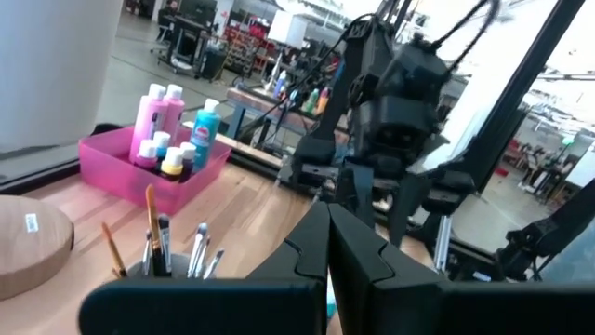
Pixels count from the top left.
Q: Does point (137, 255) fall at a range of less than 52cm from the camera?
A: Yes
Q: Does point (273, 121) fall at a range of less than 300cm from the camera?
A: Yes
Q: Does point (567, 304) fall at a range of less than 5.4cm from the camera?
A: Yes
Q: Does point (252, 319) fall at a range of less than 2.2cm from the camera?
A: No
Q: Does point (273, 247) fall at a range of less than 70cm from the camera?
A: Yes
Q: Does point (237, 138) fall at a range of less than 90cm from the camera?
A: No
